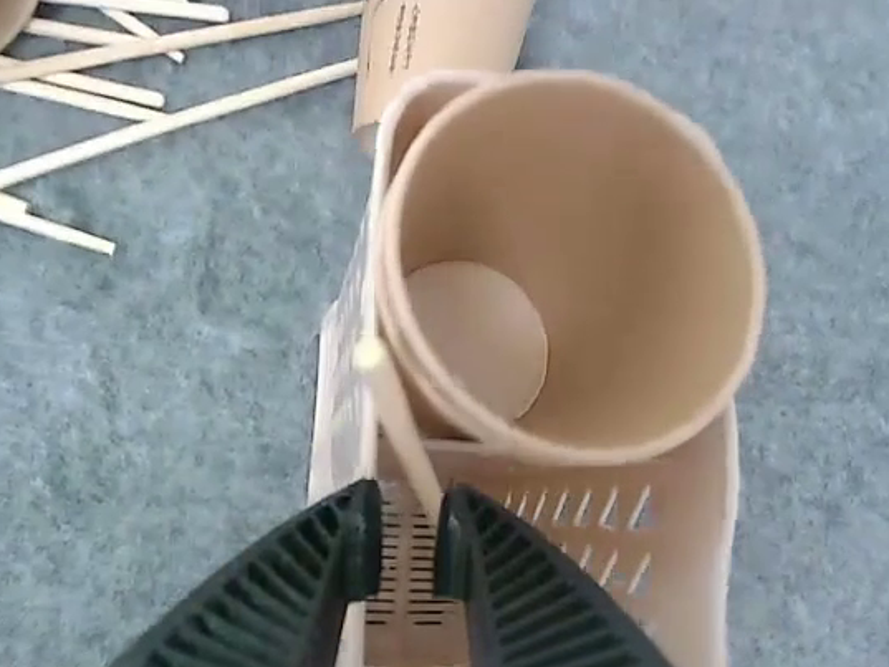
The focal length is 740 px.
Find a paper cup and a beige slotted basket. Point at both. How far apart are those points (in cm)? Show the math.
Paper cup: pixel (634, 272), depth ≈ 18.1 cm
Beige slotted basket: pixel (661, 515), depth ≈ 17.2 cm
Difference in the image plane ≈ 5.8 cm
Depth difference = 18.1 − 17.2 = 0.9 cm
Total distance = √(difference in the image plane² + depth difference²) = √(5.8² + 0.9²) = 5.9 cm
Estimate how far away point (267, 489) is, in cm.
27.9
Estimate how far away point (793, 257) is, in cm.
35.2
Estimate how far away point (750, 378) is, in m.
0.335
